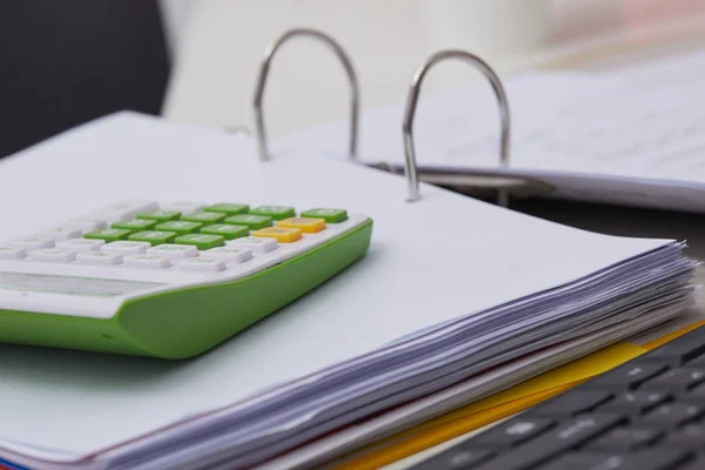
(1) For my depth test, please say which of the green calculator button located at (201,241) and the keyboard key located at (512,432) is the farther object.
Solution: Farther: the green calculator button
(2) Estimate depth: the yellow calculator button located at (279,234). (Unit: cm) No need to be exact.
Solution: The camera is 44 cm from the yellow calculator button located at (279,234).
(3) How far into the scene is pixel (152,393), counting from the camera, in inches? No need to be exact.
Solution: About 15 in.
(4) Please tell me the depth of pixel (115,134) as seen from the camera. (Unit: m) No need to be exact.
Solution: Somewhere near 0.64 m.
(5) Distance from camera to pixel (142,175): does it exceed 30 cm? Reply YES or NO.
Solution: YES
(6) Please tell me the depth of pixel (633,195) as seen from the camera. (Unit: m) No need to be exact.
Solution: Depth: 0.51 m.
